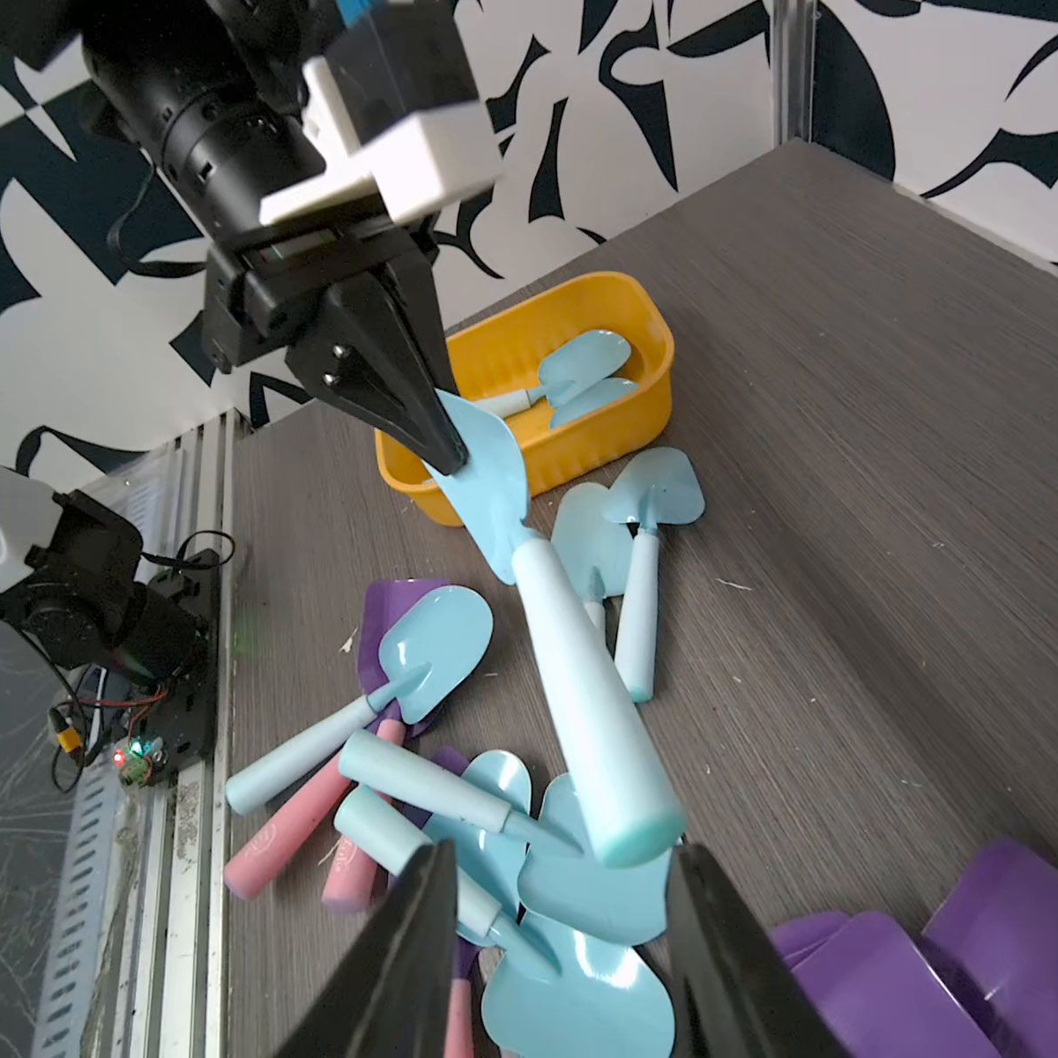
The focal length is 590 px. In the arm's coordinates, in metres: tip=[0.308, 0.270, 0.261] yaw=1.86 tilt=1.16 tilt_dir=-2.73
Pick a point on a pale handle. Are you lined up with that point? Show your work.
Pale handle: at (629, 802)
Where the gripper would land if lowered straight down: (717, 991)
Error right in the picture ≈ 0.003 m
Error up in the picture ≈ 0.020 m
Picture right, in the arm's axes = (cos(yaw), sin(yaw)) = (cos(1.86), sin(1.86)) = (-0.285, 0.958)
Picture up, in the arm's axes = (-sin(yaw), cos(yaw)) = (-0.958, -0.285)
Move = error right * picture right + error up * picture up = 0.003 * (-0.285, 0.958) + 0.020 * (-0.958, -0.285) = (-0.020, -0.003) m
Target = tip + move = (0.308, 0.270) + (-0.020, -0.003) = (0.288, 0.267) m
Distance to move = sqrt((-0.020)^2 + (-0.003)^2) = 0.02022 m
Lined up (within 0.02 m)? 0.02022 >= 0.02, so no
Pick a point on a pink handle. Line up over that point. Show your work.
Pink handle: at (352, 879)
Where the gripper would land if lowered straight down: (717, 991)
Error right in the picture ≈ -0.189 m
Error up in the picture ≈ 0.047 m
Picture right, in the arm's axes = (cos(yaw), sin(yaw)) = (cos(1.86), sin(1.86)) = (-0.285, 0.958)
Picture up, in the arm's axes = (-sin(yaw), cos(yaw)) = (-0.958, -0.285)
Move = error right * picture right + error up * picture up = -0.189 * (-0.285, 0.958) + 0.047 * (-0.958, -0.285) = (0.009, -0.194) m
Target = tip + move = (0.308, 0.270) + (0.009, -0.194) = (0.317, 0.076) m
Distance to move = sqrt(0.009^2 + (-0.194)^2) = 0.194 m
Lined up before the move (within 0.02 m)? 0.194 >= 0.02, so no
